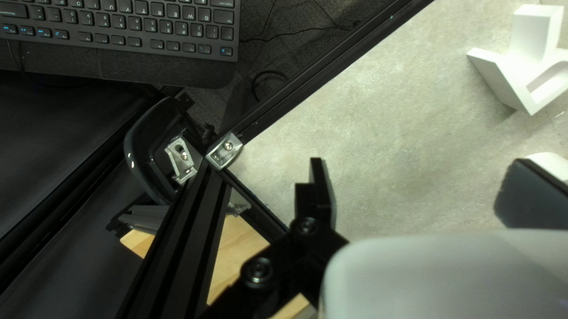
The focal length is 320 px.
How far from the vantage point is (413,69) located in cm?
28.3

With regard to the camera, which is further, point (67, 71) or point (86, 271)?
point (86, 271)

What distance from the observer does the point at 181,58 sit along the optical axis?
1.387 ft

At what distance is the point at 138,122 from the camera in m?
0.319

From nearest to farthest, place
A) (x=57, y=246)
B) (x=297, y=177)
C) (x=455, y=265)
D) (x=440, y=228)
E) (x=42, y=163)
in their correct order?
1. (x=455, y=265)
2. (x=297, y=177)
3. (x=440, y=228)
4. (x=57, y=246)
5. (x=42, y=163)

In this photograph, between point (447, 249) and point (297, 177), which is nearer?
point (447, 249)

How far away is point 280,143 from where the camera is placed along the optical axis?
31.0cm

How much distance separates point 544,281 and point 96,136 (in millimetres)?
894

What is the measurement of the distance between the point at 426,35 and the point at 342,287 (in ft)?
0.869

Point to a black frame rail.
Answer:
(331, 59)

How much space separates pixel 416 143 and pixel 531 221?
0.195 meters

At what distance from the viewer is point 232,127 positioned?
30.4 cm

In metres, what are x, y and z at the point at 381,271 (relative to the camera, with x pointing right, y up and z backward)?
(0.022, -0.026, -0.072)

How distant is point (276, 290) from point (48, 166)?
0.709 metres

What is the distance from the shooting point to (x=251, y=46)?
1.131 metres

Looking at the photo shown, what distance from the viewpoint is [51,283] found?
18.66 inches

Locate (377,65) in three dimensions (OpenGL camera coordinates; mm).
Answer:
(82, 84, -280)

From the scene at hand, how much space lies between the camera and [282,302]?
4.04 inches
